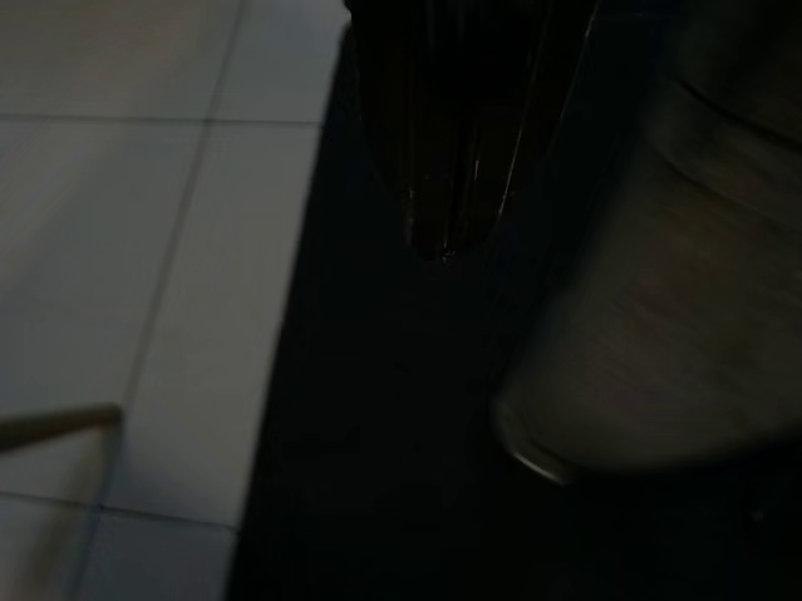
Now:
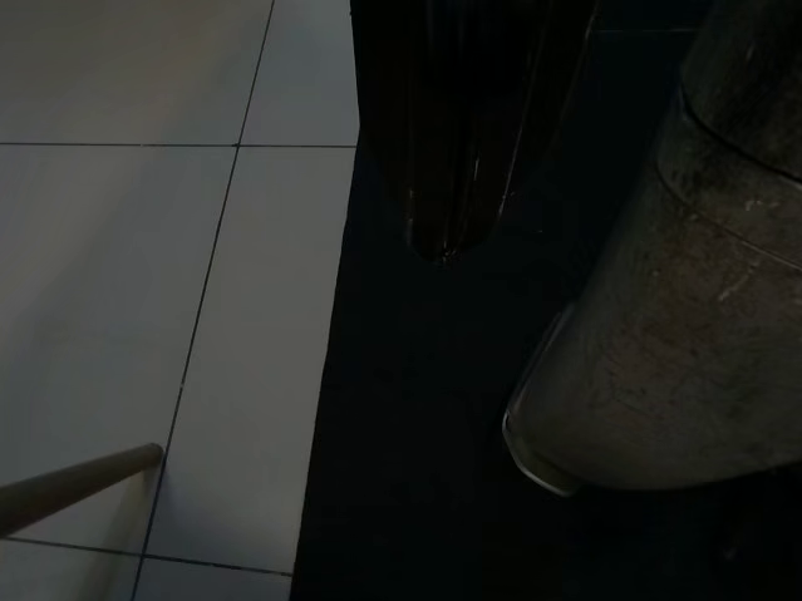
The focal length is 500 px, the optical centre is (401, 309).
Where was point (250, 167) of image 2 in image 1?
[217, 147]
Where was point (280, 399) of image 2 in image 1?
[233, 363]
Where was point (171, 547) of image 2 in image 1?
[125, 501]
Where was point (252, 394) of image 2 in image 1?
[207, 358]
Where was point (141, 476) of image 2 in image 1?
[100, 434]
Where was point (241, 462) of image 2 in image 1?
[194, 421]
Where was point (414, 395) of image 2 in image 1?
[358, 359]
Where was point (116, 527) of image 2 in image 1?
[76, 481]
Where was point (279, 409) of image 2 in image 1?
[231, 372]
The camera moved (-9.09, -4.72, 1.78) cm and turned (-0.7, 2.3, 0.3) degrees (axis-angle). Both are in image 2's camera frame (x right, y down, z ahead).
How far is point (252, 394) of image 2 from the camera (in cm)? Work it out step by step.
Same point in image 1: (207, 358)
Lens distortion: small
Without the rotation = (207, 358) rotated by (0.7, -2.3, -0.3) degrees = (184, 354)
Parallax in x = 184 - 252 = -68 px
Pixels from centre = 184 - 401 = -217 px
Depth = (focal length * move right - pixels from centre * move ahead) / parallax = (500 * (-9.09) - (-217) * 1.78) / (-68) = (-4545 - (-386.26)) / (-68) = -4158.74 / (-68) = 61.2 cm
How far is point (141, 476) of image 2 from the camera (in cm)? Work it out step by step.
Same point in image 1: (100, 434)
Lens distortion: small
Without the rotation = (100, 434) rotated by (0.7, -2.3, -0.3) degrees = (74, 432)
Parallax in x = 74 - 141 = -67 px
Pixels from centre = 74 - 401 = -327 px
Depth = (focal length * move right - pixels from centre * move ahead) / parallax = (500 * (-9.09) - (-327) * 1.78) / (-67) = (-4545 - (-582.06)) / (-67) = -3962.94 / (-67) = 59.1 cm
